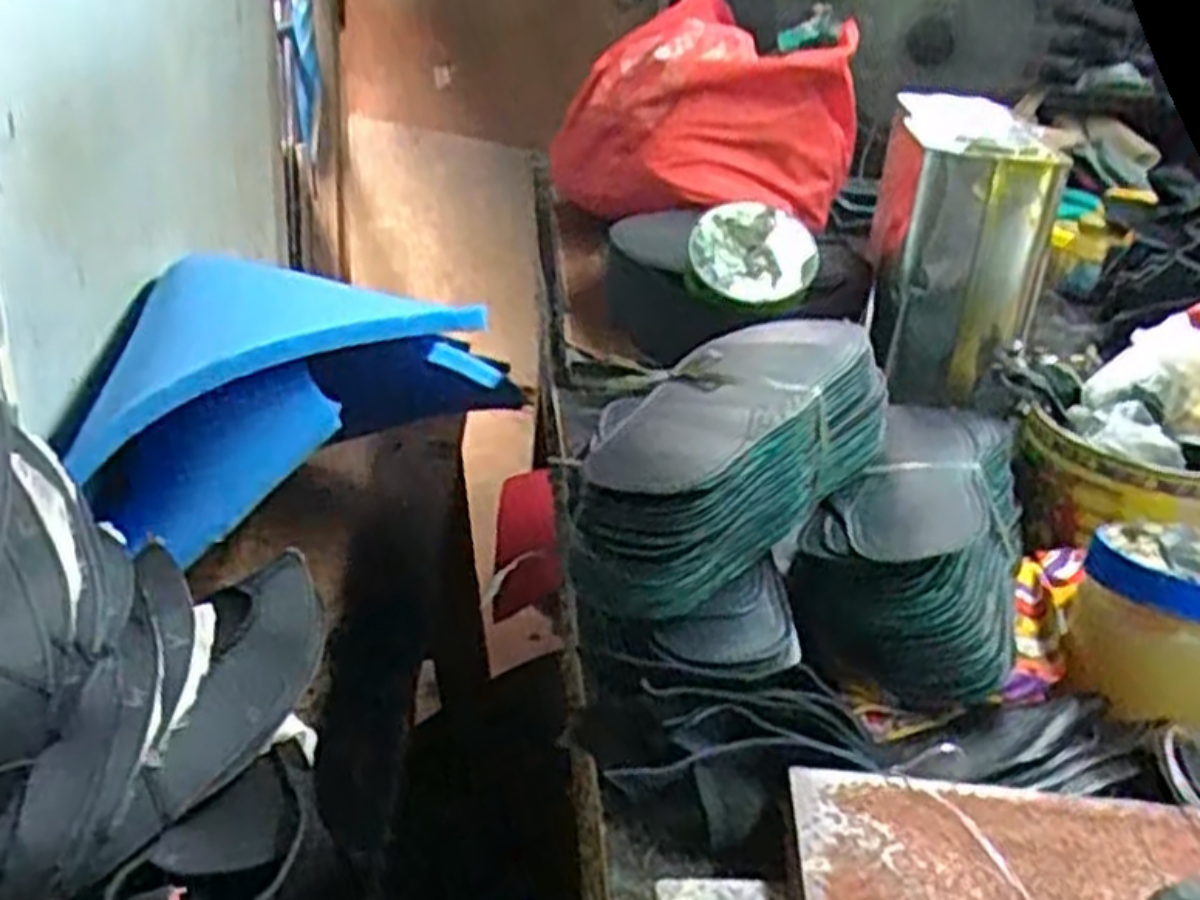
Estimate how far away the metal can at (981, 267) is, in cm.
97.2
